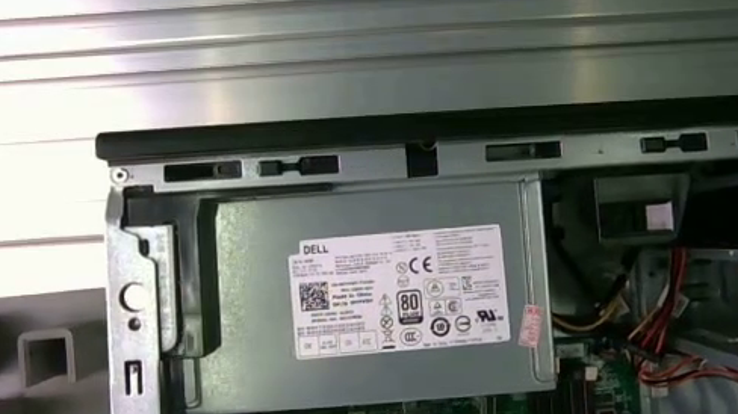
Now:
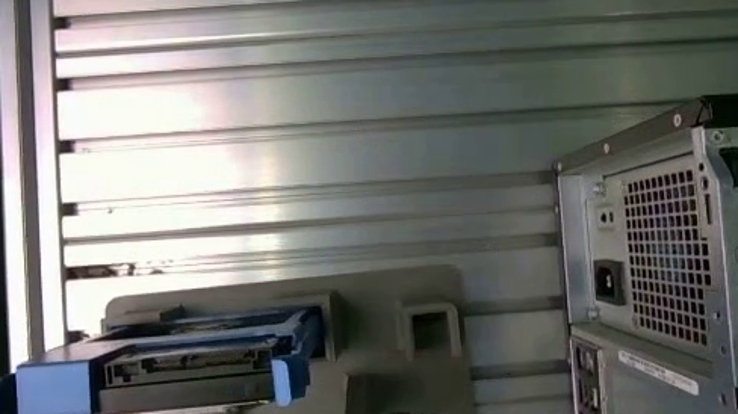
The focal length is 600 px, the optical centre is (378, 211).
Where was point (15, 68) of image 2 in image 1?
out of view
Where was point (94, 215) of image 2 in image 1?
out of view
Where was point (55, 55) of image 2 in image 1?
out of view
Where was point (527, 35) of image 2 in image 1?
[198, 54]
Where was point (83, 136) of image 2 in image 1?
out of view
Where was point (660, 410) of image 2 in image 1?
out of view
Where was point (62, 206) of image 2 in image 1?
out of view
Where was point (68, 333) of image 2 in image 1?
out of view
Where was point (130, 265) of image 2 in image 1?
out of view
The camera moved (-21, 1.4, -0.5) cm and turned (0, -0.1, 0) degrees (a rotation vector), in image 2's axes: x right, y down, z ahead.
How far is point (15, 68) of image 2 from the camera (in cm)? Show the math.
In image 1: out of view, so can't triangulate
Depth by eye ≈ 37.3 cm
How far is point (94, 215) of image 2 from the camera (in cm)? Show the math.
In image 1: out of view, so can't triangulate
Depth by eye ≈ 37.4 cm
